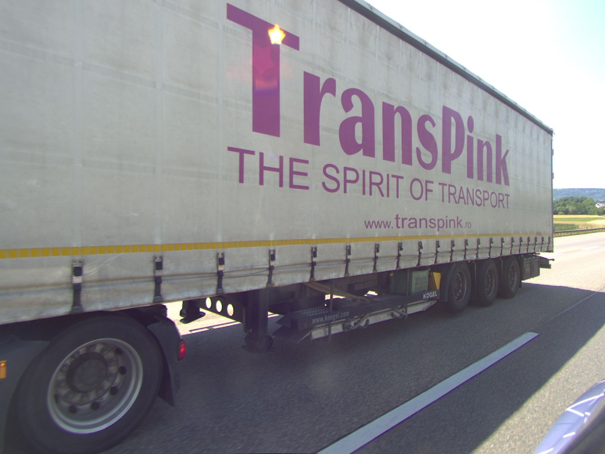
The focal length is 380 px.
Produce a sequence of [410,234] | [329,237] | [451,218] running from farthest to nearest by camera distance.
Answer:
1. [451,218]
2. [410,234]
3. [329,237]

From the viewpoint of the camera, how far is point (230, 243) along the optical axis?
3026 millimetres

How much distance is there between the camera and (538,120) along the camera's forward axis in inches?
369

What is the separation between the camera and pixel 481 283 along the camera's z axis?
7.02 metres

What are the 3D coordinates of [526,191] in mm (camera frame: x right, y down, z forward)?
(4946, -763, 8693)

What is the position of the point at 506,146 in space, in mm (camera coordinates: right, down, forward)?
(4051, -1547, 7776)

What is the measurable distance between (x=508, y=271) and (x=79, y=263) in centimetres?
833

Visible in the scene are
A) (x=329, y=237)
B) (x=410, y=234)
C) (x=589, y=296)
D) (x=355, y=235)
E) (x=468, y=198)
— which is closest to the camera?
(x=329, y=237)

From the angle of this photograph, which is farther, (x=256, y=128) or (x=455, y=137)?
(x=455, y=137)

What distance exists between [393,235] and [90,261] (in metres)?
3.60

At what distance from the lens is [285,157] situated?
356 centimetres

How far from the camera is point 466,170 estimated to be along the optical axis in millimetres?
6488

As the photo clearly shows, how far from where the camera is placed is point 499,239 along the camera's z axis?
754 cm

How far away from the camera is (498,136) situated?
749 cm

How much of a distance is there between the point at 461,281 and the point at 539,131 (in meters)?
5.20

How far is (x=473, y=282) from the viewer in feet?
22.3

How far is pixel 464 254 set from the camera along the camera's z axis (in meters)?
6.42

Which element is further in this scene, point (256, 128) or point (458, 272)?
point (458, 272)

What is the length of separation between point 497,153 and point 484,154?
508mm

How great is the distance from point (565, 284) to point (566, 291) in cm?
108

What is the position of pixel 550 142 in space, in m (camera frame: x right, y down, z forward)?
(6.31, -2.10, 10.05)

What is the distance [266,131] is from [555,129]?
990cm

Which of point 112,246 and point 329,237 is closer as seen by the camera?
point 112,246
